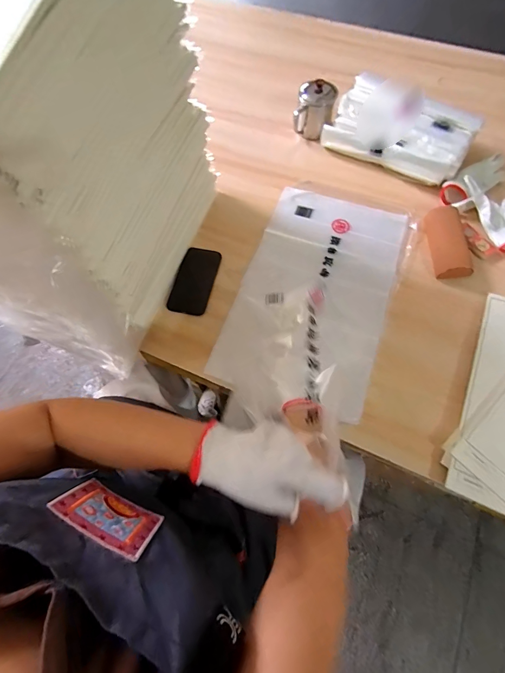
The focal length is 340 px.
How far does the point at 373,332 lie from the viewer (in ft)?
2.03

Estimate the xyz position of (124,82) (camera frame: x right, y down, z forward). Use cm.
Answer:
(-15.0, -29.8, 39.5)

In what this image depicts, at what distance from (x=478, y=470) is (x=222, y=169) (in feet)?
2.54

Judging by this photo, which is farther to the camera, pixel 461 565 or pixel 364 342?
pixel 461 565

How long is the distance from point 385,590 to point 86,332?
1.30 m

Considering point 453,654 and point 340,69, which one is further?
point 453,654

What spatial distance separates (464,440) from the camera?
20.38 inches

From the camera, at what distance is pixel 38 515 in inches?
9.69

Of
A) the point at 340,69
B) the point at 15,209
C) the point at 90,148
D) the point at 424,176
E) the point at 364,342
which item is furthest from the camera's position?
the point at 340,69

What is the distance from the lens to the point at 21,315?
58.5 centimetres

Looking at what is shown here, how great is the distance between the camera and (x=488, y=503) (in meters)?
0.49

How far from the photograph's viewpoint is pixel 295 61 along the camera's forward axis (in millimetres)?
967

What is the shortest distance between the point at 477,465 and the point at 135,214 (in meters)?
0.63

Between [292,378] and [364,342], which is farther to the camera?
[364,342]

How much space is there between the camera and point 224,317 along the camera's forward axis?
0.65 metres

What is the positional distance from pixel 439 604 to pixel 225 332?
124.3 centimetres

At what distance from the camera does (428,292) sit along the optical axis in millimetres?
663

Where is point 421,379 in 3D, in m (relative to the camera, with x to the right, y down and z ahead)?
(0.295, 0.074, 0.587)

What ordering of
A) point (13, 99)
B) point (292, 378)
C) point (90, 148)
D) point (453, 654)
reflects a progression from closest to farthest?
point (13, 99)
point (90, 148)
point (292, 378)
point (453, 654)

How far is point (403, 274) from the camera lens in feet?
2.21

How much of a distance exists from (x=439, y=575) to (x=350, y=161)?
1.37m

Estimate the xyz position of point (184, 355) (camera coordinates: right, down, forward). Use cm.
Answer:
(-12.7, 3.6, 63.1)

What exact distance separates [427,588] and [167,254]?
4.526 feet
